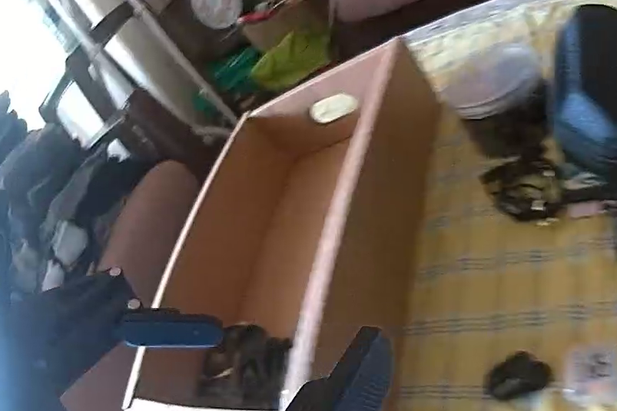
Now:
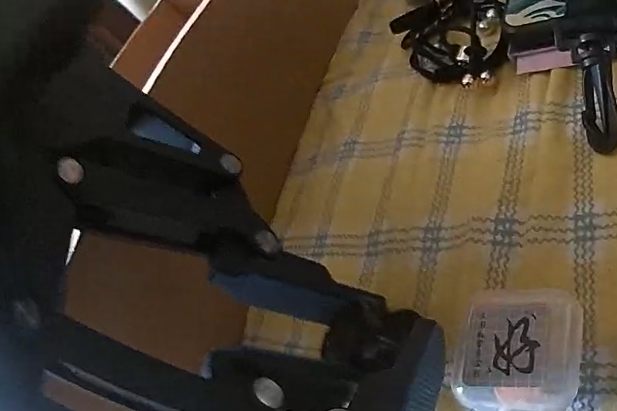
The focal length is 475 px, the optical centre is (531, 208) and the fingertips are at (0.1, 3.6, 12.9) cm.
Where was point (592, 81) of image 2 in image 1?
out of view
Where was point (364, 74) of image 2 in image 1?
[459, 210]
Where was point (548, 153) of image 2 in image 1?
[596, 267]
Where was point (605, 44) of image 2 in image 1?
out of view
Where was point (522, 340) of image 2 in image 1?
[602, 363]
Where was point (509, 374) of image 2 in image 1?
[596, 378]
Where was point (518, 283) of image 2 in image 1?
[590, 338]
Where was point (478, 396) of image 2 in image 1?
[576, 393]
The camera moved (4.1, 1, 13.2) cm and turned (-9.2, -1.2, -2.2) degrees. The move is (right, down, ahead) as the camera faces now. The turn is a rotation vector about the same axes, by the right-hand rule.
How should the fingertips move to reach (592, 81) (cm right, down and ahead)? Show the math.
Match in image 1: out of view, so can't triangulate
Depth by eye ≈ 15.4 cm
Right of the camera = (x - centre x) * depth / focal length = (592 - 531) * 15.4 / 475 = 2.0 cm
Down from the camera = (y - centre y) * depth / focal length = (81 - 208) * 15.4 / 475 = -4.1 cm
Offset = (right, down, depth) - fingertips = (2.0, -4.1, 15.4) - (0.1, 3.6, 12.9) = (1.9, -7.7, 2.5) cm
Between the fingers? no
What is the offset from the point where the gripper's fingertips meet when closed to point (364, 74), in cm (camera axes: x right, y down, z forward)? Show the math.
Match in image 1: (459, 210)
Lens distortion: too large to triangulate
Depth by eye ≈ 23.2 cm
Right of the camera ≈ -8.8 cm
Down from the camera ≈ -7.0 cm
Offset = (right, down, depth) - fingertips = (-8.8, -7.0, 23.2) - (0.1, 3.6, 12.9) = (-8.9, -10.6, 10.3) cm
Between the fingers? no
